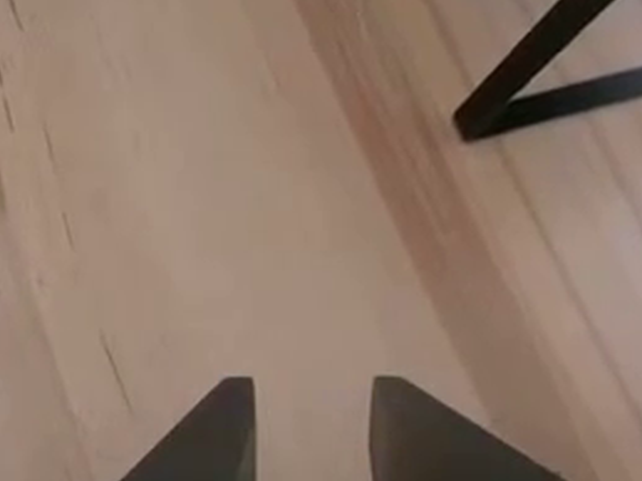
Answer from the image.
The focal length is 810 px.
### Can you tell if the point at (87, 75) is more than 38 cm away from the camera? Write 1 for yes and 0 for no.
0

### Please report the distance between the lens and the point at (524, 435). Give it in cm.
approx. 23.7 cm

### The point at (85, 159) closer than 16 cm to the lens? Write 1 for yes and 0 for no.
0

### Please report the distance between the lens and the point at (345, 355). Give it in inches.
approx. 9.0 in

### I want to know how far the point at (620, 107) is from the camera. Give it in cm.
approx. 30.0 cm

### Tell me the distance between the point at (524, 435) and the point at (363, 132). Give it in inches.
approx. 4.1 in

